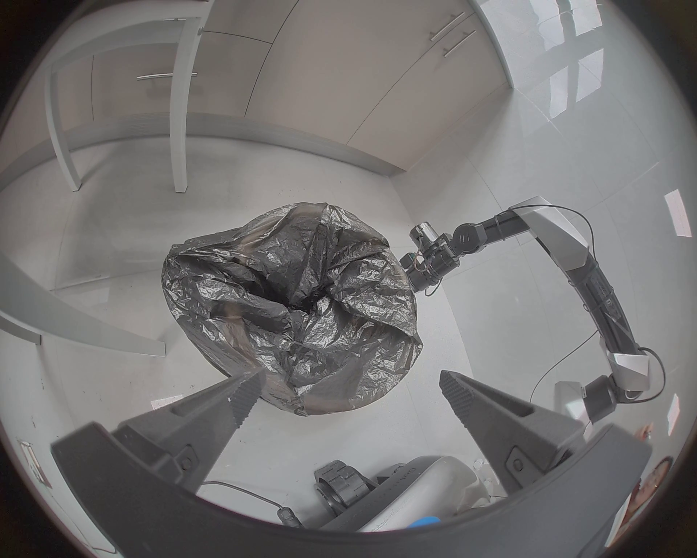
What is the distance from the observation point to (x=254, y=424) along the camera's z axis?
273 mm

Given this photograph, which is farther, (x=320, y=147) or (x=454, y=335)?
(x=454, y=335)

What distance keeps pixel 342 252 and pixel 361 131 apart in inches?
24.09

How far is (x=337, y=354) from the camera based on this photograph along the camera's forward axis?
7.74 inches

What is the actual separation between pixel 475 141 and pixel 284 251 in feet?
3.061

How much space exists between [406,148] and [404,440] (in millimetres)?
1102

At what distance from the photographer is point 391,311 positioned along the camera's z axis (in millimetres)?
244

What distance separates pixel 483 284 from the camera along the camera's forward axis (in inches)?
27.53

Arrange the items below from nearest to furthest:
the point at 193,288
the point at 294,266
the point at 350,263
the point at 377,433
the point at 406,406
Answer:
1. the point at 193,288
2. the point at 294,266
3. the point at 350,263
4. the point at 377,433
5. the point at 406,406

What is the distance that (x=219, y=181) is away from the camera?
0.408 m

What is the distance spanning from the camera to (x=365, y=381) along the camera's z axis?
0.176 m

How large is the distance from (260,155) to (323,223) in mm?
528

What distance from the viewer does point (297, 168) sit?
59.1cm

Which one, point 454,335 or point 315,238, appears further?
point 454,335

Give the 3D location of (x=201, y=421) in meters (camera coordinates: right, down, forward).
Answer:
(-0.049, 0.048, 0.043)

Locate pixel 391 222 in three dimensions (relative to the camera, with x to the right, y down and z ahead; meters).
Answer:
(0.194, -0.255, 0.807)

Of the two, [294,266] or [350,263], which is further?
[350,263]

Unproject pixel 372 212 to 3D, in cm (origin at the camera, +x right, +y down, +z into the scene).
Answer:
(10.0, -27.4, 74.6)

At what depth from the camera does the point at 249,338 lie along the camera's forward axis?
0.129 metres

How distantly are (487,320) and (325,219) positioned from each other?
83.3 cm

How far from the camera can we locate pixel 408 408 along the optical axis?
1.589 ft

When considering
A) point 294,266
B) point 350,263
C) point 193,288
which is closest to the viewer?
point 193,288

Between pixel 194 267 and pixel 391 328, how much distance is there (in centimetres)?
21.6
